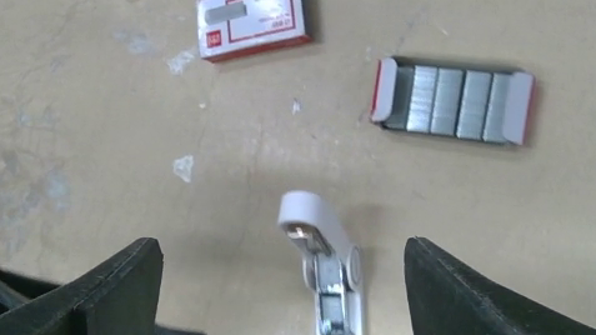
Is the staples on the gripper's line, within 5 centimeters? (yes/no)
No
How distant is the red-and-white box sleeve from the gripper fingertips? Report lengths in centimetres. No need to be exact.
21 centimeters
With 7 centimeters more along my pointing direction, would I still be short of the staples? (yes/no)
Yes
